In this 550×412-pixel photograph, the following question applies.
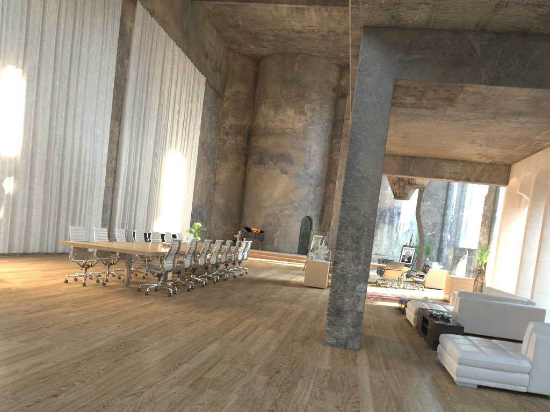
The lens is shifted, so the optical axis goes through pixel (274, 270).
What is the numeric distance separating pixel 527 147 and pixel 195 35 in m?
17.0

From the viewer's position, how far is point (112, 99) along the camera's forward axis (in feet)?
50.3

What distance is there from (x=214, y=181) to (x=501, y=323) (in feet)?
72.4

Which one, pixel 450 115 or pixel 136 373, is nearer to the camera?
pixel 136 373

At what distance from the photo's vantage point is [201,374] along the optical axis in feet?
13.5

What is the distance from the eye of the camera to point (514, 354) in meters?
4.76

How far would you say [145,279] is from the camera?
33.8 feet

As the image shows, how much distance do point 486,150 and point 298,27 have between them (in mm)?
15620

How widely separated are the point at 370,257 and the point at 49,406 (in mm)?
3859

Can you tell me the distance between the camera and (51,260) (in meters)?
11.7

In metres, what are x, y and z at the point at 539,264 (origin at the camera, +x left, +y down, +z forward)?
(-5.55, -0.12, 9.91)

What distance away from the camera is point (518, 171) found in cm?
1194

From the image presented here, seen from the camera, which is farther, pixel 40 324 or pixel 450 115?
pixel 450 115

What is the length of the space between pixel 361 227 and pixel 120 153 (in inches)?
509

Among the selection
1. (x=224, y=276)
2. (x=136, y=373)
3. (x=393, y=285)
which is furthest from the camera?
(x=393, y=285)

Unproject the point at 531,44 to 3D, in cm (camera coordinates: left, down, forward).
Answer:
(-288, -253, 530)

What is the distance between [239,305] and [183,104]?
618 inches

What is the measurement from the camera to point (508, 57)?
5.35 m

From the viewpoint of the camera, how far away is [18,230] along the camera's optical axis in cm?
1178

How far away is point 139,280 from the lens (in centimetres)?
991

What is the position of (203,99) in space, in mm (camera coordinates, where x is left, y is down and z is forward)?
(3646, -8733, 24183)

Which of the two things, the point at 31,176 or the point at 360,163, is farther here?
the point at 31,176

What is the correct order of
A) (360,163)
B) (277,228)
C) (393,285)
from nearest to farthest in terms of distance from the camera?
(360,163), (393,285), (277,228)
